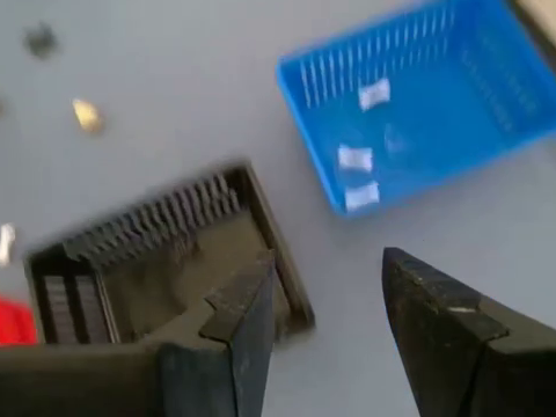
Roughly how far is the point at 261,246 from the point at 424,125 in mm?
151

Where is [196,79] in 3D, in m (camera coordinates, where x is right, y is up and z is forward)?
(-0.069, 0.109, 0.320)

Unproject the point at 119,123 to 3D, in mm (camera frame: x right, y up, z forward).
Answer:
(-132, 71, 319)

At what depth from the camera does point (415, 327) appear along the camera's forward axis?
0.267 feet

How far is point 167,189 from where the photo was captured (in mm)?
236

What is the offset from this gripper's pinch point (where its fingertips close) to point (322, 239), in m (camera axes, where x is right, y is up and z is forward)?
(0.017, -0.003, 0.160)

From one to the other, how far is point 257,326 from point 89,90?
32.6 centimetres

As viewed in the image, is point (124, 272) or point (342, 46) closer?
point (342, 46)

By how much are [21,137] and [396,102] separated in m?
0.316

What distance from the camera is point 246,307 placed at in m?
0.071

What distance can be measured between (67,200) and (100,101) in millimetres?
90

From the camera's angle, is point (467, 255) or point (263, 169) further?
point (263, 169)

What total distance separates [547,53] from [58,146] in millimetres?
393

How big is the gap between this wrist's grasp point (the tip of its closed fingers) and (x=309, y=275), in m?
0.158

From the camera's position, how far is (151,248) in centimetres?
28.1

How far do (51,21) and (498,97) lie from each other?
396 mm

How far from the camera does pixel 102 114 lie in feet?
1.064

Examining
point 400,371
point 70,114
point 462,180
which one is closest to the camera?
point 400,371

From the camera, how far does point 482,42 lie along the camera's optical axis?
25.6 centimetres

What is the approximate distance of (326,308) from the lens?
0.256 metres

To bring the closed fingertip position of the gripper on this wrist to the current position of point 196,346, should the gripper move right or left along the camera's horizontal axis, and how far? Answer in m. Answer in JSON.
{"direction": "left", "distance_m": 0.027}

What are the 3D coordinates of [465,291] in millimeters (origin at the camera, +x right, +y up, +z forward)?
(38, -17, 74)

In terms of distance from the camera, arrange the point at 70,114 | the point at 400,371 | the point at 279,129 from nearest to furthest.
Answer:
the point at 400,371 → the point at 279,129 → the point at 70,114

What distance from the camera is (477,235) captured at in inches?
9.97

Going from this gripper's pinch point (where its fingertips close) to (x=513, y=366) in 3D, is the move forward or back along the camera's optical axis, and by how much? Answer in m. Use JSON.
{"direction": "back", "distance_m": 0.059}

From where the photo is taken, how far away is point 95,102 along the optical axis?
0.329 metres

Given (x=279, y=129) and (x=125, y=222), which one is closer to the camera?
(x=125, y=222)
